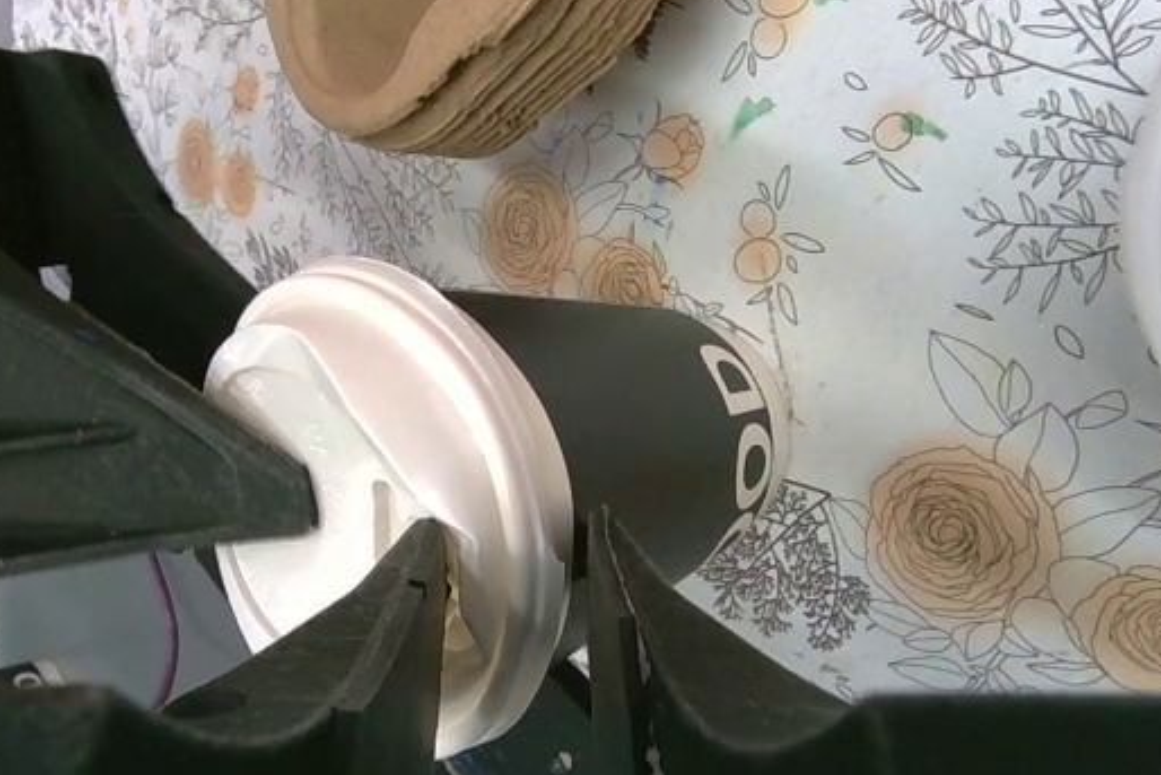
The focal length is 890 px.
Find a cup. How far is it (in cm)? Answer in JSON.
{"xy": [498, 416], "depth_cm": 13.5}
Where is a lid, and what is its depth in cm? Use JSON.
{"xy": [353, 367], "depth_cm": 14.2}
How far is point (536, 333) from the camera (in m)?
0.167
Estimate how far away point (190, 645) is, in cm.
49.7
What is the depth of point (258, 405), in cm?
16.1
